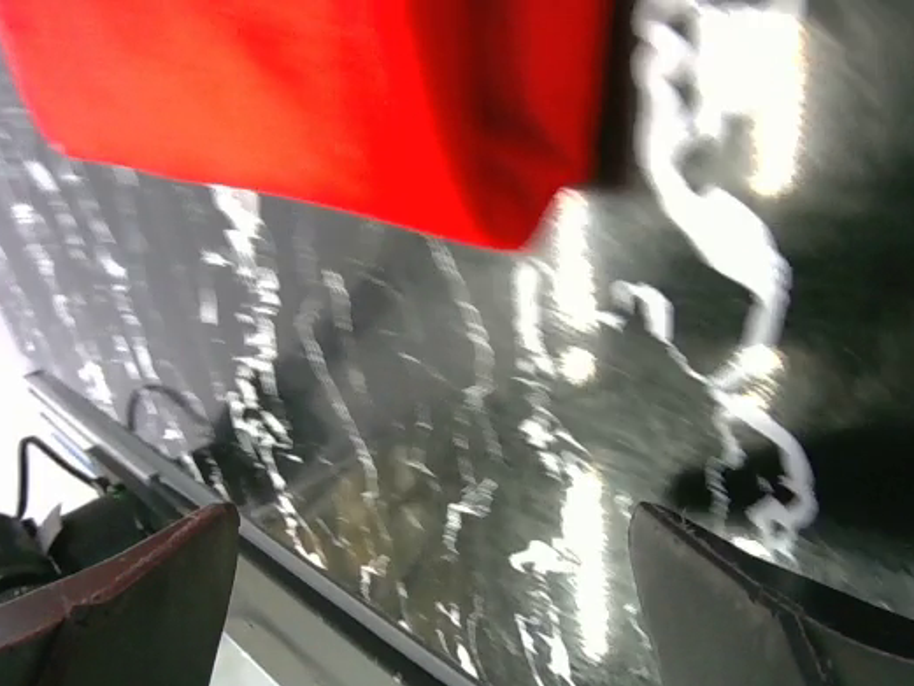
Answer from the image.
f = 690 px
The red cloth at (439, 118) closer than 4 centimeters to the fingertips? Reply YES or NO.
=> NO
